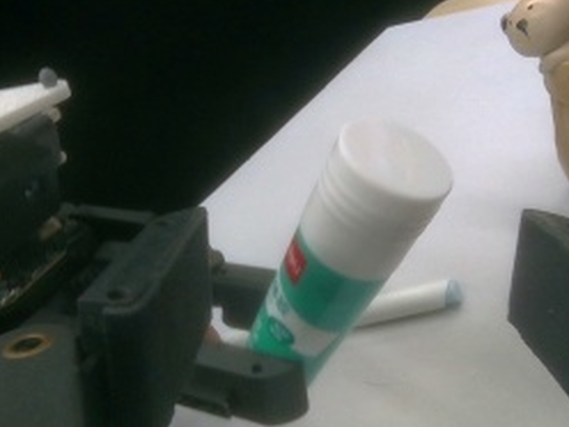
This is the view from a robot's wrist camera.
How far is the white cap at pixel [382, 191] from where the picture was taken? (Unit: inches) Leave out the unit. 3.7
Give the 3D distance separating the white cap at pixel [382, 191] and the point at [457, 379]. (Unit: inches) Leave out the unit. 5.5
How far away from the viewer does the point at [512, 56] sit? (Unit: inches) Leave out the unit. 14.8
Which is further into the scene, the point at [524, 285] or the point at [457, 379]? point at [457, 379]
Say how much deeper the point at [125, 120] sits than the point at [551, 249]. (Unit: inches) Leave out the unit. 42.2
